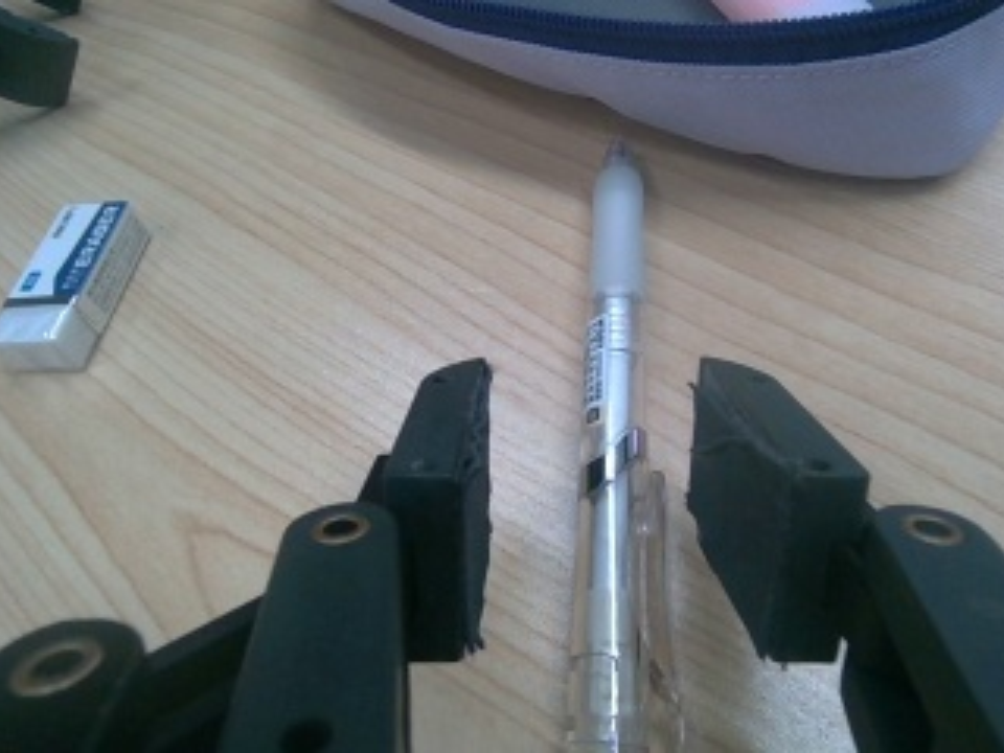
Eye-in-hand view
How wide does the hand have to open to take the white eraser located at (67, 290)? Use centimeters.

~2.0 cm.

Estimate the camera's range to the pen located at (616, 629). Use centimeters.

~10.2 cm.

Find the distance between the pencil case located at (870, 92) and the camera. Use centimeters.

~13.4 cm.

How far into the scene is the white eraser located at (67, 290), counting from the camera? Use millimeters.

~148 mm.

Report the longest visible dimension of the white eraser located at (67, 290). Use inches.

~1.8 in.

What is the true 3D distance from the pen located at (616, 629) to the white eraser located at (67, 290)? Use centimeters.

~13.6 cm.

